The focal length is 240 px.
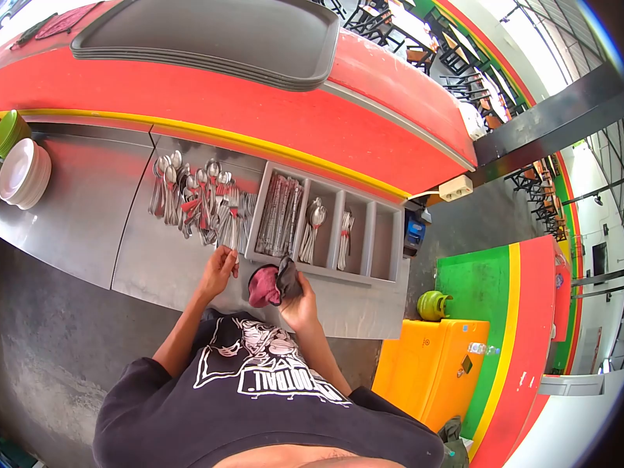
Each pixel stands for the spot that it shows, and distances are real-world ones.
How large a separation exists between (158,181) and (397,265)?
2.633ft

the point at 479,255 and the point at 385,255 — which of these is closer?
the point at 385,255

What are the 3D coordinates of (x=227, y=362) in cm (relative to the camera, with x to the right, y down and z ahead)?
(-13.5, 21.3, 33.5)

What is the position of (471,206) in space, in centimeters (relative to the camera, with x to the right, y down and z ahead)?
(197.7, -32.9, 246.0)

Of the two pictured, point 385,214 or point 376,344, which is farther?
point 376,344

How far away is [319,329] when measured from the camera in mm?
486

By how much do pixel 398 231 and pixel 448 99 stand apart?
49.6cm

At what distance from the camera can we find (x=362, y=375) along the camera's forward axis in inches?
65.02

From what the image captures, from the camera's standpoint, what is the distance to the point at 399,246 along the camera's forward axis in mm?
770

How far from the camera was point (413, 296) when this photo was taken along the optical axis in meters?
1.901

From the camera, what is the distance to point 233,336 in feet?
1.444

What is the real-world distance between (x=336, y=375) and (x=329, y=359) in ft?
0.135

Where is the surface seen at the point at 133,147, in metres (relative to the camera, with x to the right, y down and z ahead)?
(-0.571, -0.285, 0.578)

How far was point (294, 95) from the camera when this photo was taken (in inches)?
18.02

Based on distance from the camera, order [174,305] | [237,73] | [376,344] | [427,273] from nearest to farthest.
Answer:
[237,73]
[174,305]
[376,344]
[427,273]

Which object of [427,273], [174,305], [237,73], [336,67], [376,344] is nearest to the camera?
[237,73]

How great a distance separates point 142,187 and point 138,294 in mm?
318

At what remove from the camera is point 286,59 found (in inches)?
12.48

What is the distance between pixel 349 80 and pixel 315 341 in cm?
54.6

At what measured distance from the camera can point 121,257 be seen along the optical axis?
20.56 inches

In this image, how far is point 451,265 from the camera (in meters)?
1.936

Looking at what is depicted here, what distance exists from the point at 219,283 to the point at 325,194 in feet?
1.439

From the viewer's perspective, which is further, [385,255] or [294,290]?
[385,255]
